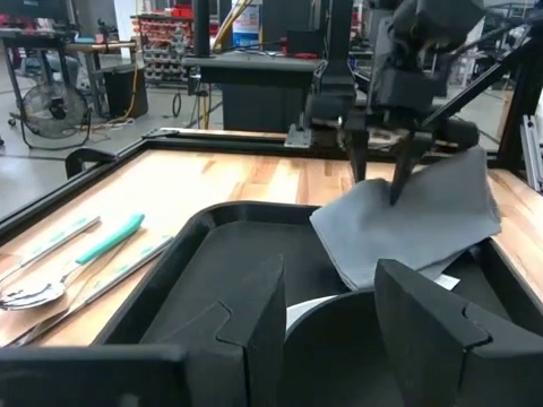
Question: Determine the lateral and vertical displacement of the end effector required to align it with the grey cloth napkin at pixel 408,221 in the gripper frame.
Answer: Right: 111mm and down: 98mm.

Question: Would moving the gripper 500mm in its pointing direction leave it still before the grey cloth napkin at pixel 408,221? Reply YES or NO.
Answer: NO.

